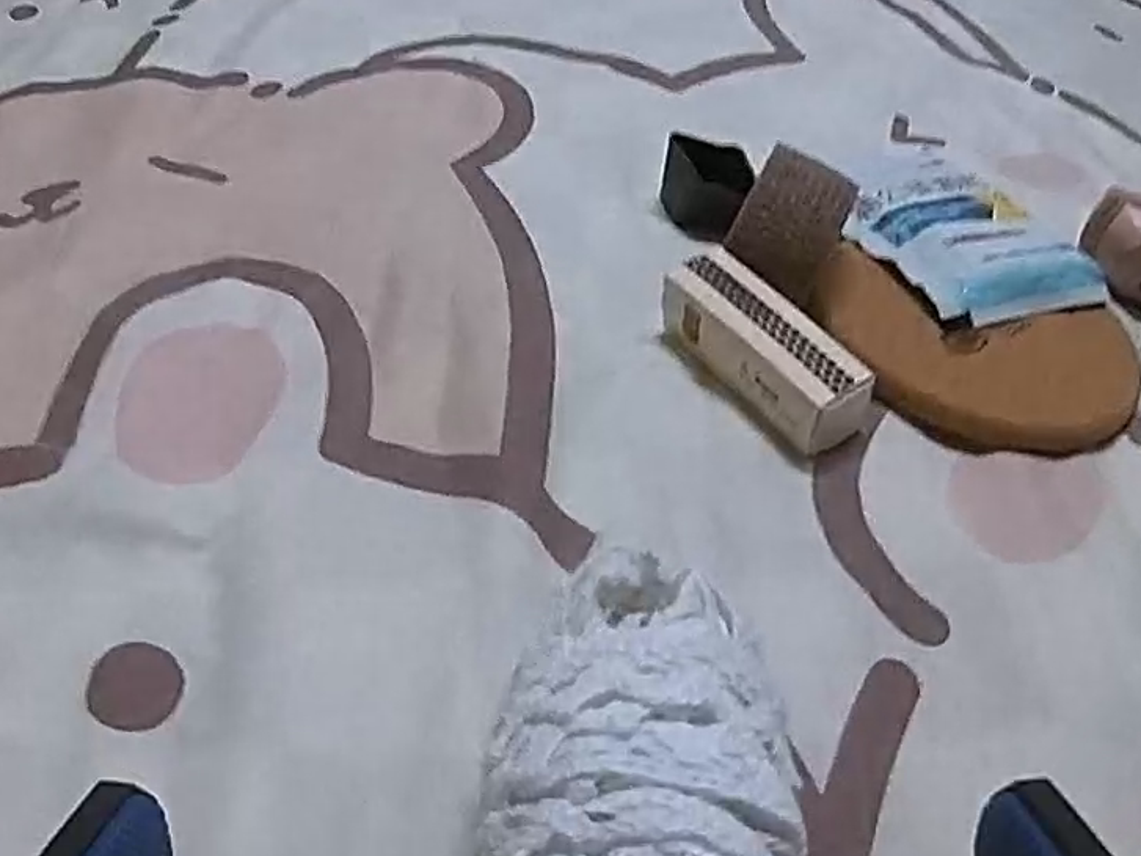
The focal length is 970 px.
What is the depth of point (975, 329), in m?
0.238
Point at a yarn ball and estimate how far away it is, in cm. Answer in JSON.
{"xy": [647, 852], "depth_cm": 11.2}
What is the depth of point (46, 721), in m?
0.162
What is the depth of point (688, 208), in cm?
27.4
